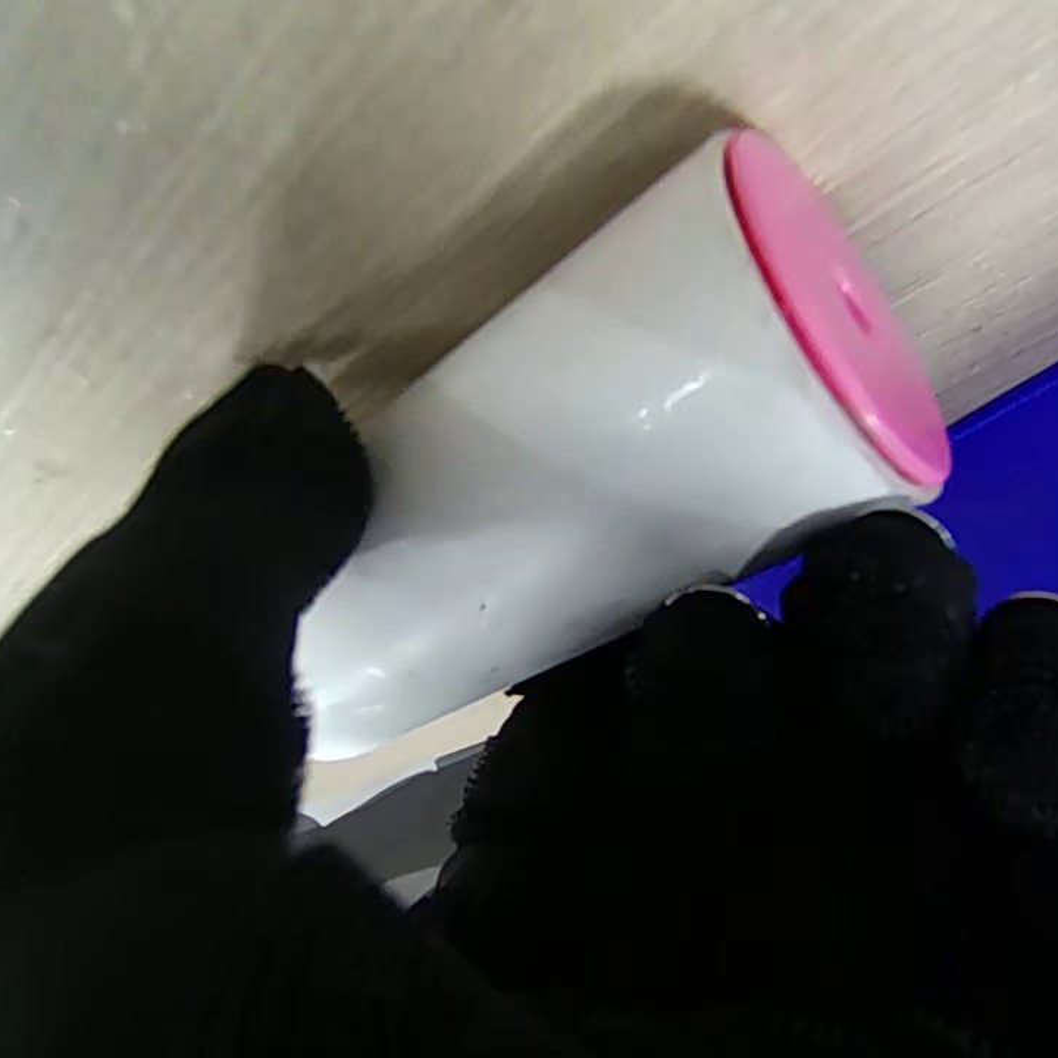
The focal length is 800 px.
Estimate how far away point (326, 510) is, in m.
0.084
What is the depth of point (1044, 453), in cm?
14.9
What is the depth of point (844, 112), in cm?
8.4
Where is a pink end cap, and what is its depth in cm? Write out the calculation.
Location: (830, 299)
Edges: (733, 134), (940, 486)
Size in pixels = √((940 − 733)² + (486 − 134)²) = 408 px
Actual size ≈ 4.3 cm
Distance = focal length × actual size ÷ size in pixels = 800 × 4.3 ÷ 408 = 8.4 cm
